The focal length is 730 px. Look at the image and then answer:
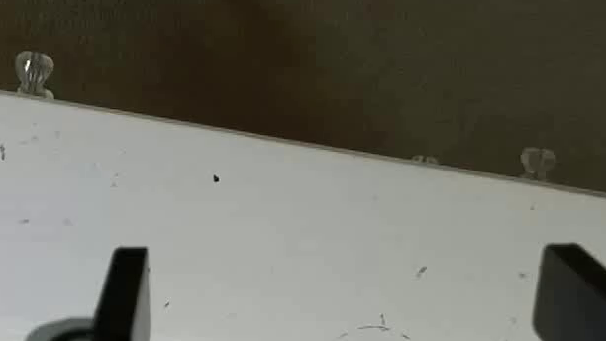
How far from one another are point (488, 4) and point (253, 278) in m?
1.181

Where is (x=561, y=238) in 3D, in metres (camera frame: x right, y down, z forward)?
(0.158, 0.042, 0.475)

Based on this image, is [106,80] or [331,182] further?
[106,80]

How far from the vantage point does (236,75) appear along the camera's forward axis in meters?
1.305

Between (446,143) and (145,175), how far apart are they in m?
1.125

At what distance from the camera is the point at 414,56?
1417mm

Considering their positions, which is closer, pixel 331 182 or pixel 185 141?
pixel 185 141

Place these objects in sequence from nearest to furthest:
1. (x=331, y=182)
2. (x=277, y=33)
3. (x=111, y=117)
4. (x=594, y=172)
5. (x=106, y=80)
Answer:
(x=111, y=117) < (x=331, y=182) < (x=106, y=80) < (x=277, y=33) < (x=594, y=172)

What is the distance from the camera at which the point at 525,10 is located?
1.486 metres

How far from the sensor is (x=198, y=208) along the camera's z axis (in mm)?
397

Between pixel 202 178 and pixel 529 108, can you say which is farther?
pixel 529 108

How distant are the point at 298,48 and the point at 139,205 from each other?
988 millimetres

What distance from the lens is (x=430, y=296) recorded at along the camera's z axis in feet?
1.467

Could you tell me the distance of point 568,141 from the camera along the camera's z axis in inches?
60.55

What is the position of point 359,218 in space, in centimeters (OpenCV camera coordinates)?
(3.2, 2.8, 42.9)

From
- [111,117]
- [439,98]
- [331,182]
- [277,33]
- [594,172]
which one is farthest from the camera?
[594,172]

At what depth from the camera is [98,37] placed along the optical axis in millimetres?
1221

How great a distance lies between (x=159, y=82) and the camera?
4.139 ft

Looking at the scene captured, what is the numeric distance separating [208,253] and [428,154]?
3.554ft

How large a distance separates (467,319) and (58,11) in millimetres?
970

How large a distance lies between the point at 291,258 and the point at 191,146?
86 mm

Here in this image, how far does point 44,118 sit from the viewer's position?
0.366 metres

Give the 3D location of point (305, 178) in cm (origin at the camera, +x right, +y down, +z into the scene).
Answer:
(0.1, 0.5, 41.7)
